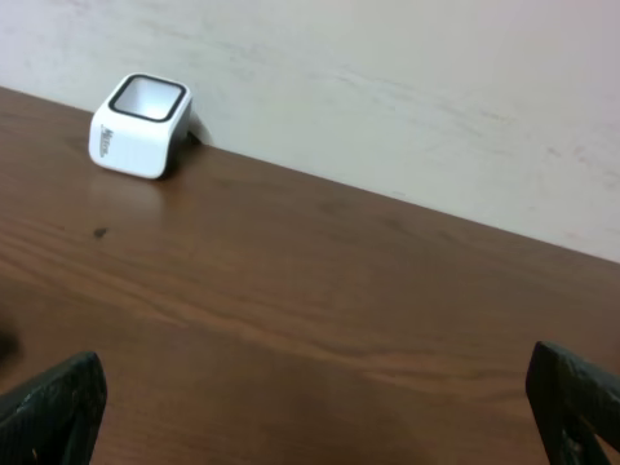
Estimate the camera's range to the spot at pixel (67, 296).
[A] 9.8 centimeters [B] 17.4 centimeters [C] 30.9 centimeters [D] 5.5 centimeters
C
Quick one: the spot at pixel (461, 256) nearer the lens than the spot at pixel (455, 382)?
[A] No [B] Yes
A
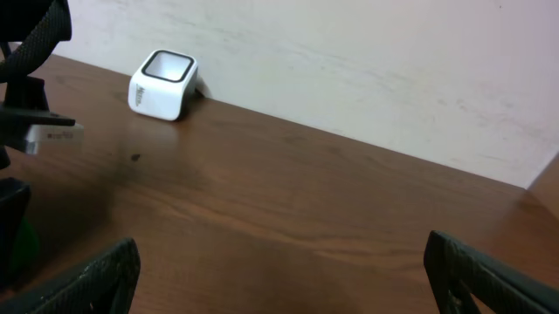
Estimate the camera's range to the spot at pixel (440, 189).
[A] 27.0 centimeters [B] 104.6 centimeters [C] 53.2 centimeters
C
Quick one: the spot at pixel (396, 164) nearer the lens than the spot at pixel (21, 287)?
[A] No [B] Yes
A
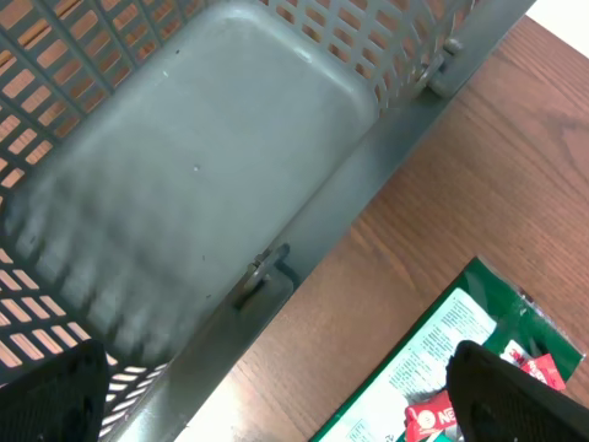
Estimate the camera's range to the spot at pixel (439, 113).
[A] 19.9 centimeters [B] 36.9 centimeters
A
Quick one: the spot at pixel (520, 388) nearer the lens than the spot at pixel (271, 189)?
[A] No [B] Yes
B
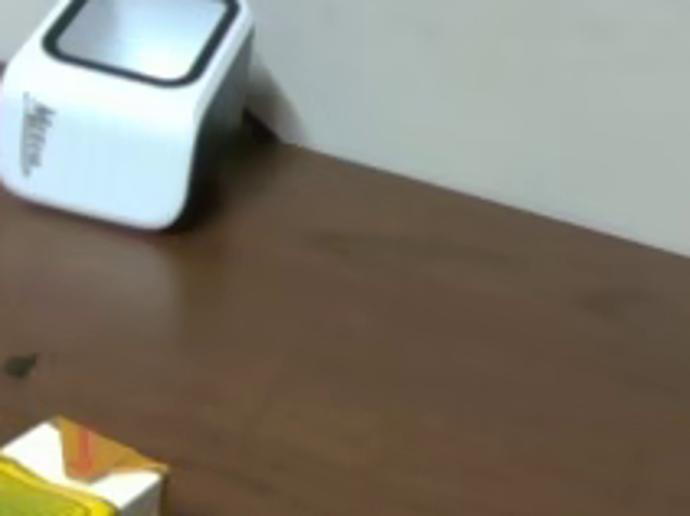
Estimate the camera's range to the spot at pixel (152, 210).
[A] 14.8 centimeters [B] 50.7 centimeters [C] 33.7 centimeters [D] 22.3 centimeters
B
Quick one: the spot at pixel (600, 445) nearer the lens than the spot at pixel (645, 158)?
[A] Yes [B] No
A
